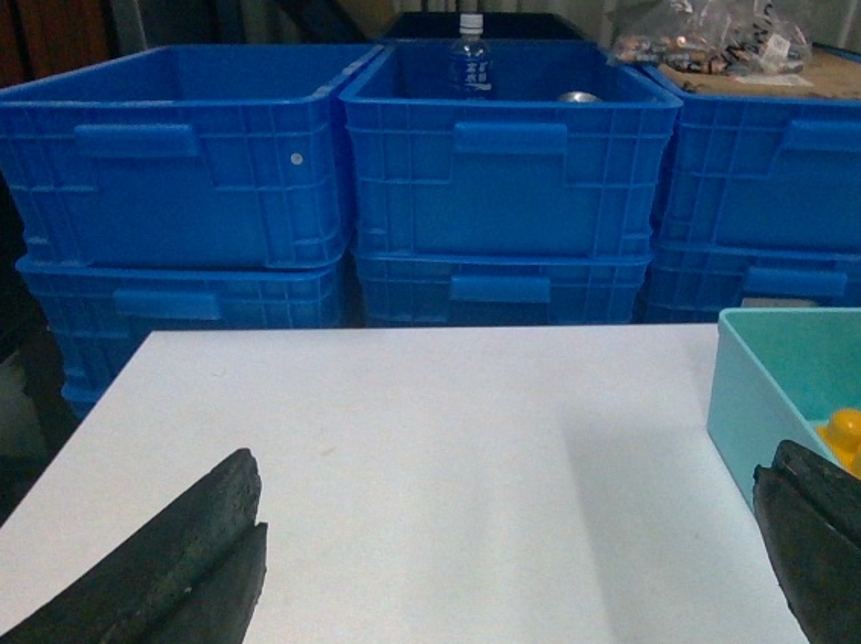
**Question:** What's the fingertip-to-target distance if the target is the shallow turquoise plastic box near (794, 364)? Use m. Round it. Digits only.
**Answer:** 0.43

